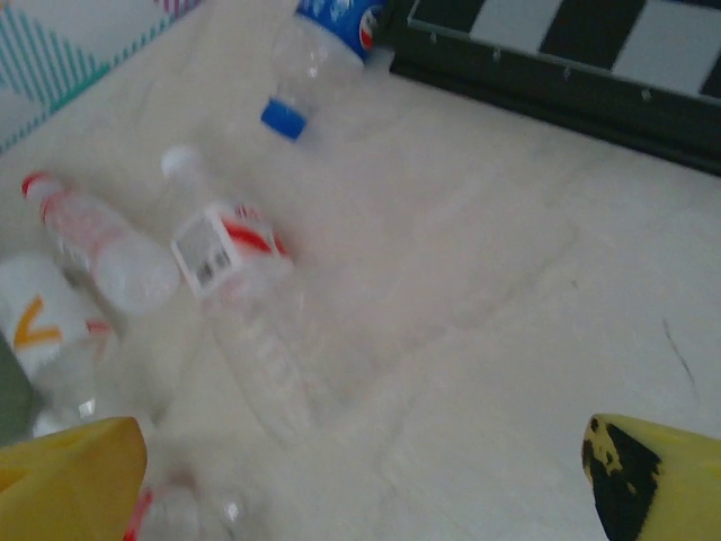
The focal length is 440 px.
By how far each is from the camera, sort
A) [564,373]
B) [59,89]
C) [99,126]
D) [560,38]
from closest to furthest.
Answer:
1. [560,38]
2. [564,373]
3. [99,126]
4. [59,89]

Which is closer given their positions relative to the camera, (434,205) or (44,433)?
(434,205)

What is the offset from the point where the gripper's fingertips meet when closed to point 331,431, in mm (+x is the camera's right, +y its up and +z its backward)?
(-18, -76, -215)

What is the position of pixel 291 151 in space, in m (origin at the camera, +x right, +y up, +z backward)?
(-0.049, 0.092, -0.339)

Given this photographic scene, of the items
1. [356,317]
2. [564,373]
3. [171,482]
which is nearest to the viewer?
[564,373]

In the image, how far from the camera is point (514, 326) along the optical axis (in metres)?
0.270

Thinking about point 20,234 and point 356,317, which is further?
point 20,234

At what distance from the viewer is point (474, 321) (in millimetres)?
279

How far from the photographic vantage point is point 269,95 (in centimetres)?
35.1

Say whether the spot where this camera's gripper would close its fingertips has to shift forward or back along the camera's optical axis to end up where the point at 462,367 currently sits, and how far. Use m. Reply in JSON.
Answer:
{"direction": "forward", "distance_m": 0.187}

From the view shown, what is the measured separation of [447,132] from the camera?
0.295 meters

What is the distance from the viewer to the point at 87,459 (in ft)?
0.247

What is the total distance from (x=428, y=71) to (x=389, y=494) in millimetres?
280

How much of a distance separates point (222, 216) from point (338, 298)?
9.6 cm

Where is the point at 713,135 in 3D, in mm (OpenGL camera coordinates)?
(171, 65, -210)

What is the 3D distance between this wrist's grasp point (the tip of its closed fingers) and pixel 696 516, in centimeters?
5.6

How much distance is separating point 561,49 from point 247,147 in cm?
23.2

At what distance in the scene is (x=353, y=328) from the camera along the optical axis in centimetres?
30.9

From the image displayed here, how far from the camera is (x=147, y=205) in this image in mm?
389

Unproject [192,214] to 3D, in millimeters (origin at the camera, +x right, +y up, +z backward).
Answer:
(-110, 39, -298)

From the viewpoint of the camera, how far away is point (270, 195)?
34.2 centimetres

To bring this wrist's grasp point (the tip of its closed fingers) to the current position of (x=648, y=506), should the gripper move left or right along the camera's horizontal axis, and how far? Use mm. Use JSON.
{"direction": "right", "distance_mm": 48}

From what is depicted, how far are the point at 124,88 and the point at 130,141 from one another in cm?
5.4

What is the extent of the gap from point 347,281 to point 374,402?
0.279 ft

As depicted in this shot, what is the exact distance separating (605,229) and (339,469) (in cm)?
22.9

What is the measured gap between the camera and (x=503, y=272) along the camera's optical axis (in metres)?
0.275
